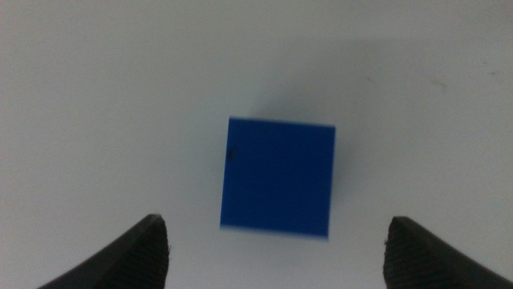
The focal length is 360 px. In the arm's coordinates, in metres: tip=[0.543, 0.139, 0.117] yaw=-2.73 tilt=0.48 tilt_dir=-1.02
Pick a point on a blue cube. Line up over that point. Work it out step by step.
Blue cube: pixel (278, 164)
Where the gripper would land: (276, 229)
Error right in the image ≈ 0.001 m
Error up in the image ≈ 0.030 m
Image right, in the arm's axes = (cos(yaw), sin(yaw)) = (cos(-2.73), sin(-2.73)) = (-0.916, -0.400)
Image up, in the arm's axes = (-sin(yaw), cos(yaw)) = (0.400, -0.916)
Move = error right × image right + error up × image up = 0.001 × (-0.916, -0.400) + 0.030 × (0.400, -0.916) = (0.011, -0.028) m
New position = tip + move = (0.543, 0.139) + (0.011, -0.028) = (0.554, 0.111) m
Distance to move = √(0.011² + (-0.028)²) = 0.030 m
Lined up before moving (within 0.02 m)? 0.030 ≥ 0.02, so no
